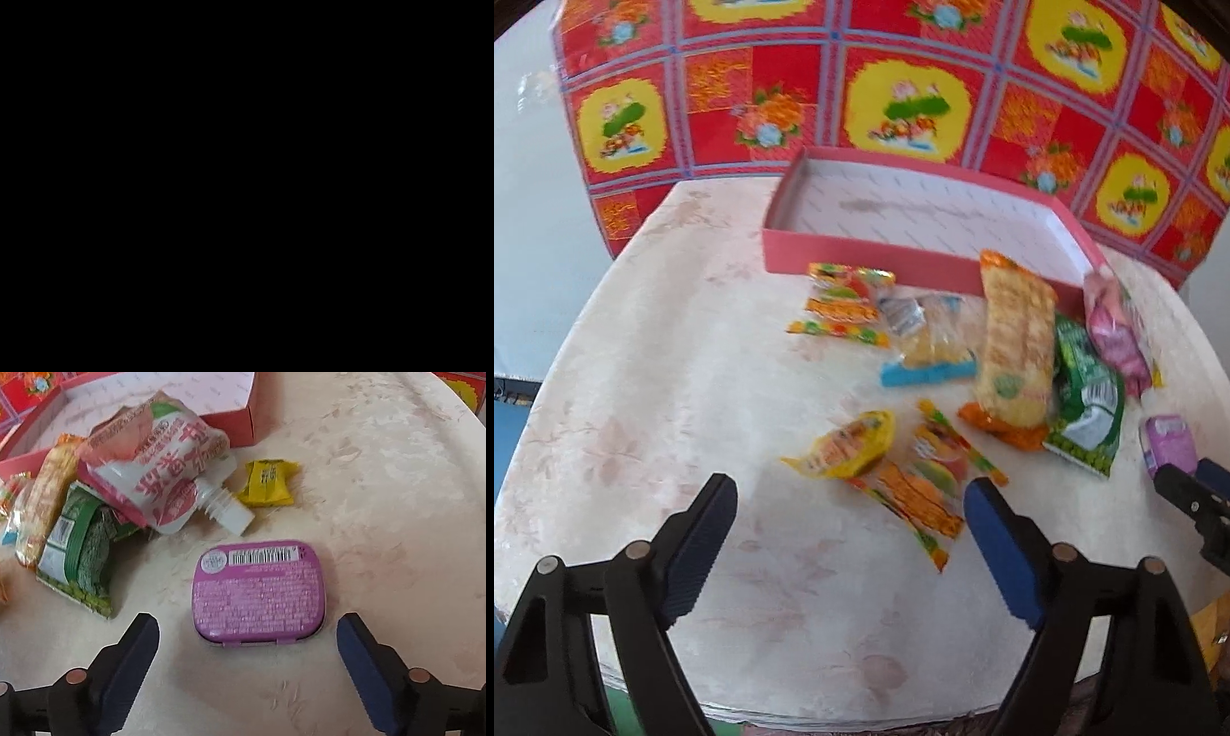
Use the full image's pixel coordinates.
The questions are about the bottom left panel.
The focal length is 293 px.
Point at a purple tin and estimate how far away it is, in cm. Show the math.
Position in the image: (257, 592)
Opposite edges: (191, 597), (324, 589)
Size in pixels = √((324 - 191)² + (597 - 589)²) = 133 px
Physical size ≈ 5.7 cm
Distance = focal length · physical size / size in pixels = 293 · 5.7 / 133 = 12.6 cm
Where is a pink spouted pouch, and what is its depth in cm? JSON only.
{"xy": [162, 468], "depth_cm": 13.2}
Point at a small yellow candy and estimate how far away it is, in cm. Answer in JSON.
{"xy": [267, 482], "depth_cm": 15.7}
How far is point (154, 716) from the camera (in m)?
0.108
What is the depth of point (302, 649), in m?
0.120
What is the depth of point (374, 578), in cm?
13.3
